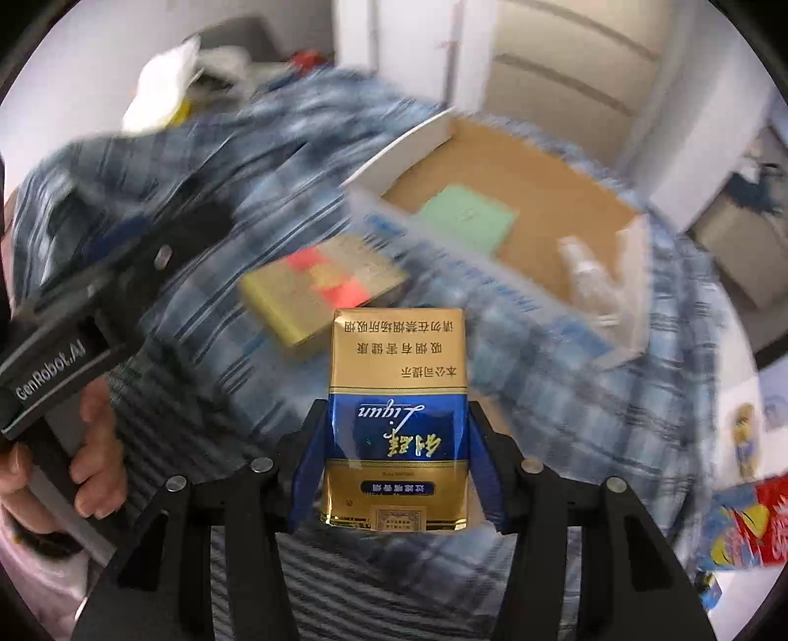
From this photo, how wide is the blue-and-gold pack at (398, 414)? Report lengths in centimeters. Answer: Approximately 5 cm
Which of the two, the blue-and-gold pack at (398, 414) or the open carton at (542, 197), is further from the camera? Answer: The open carton
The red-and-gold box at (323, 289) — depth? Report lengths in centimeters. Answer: Approximately 16 cm
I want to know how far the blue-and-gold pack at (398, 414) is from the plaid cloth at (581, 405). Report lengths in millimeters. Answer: Approximately 154 mm
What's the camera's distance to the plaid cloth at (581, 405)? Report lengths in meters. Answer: Approximately 0.18 m
